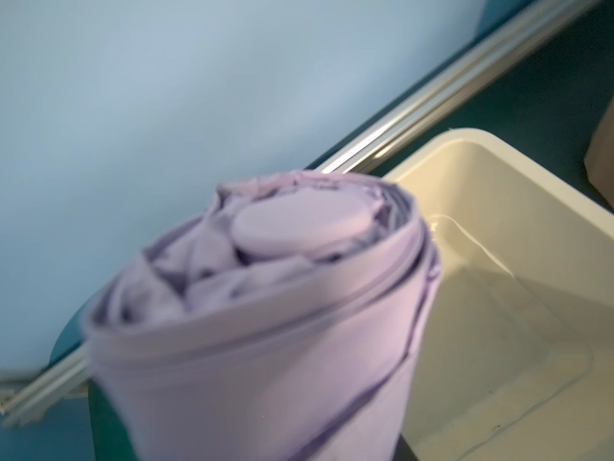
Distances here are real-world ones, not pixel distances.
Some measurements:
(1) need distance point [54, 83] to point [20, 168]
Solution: Around 6.6 centimetres.
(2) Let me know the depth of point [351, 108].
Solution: Around 27.8 centimetres.
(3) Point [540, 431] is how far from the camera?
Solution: Around 21.1 centimetres.
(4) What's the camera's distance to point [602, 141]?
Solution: Around 28.5 centimetres.
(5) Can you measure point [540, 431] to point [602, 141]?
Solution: Around 27.3 centimetres.
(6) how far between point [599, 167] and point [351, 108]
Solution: Around 26.1 centimetres.
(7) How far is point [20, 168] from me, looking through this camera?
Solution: Around 17.2 centimetres.
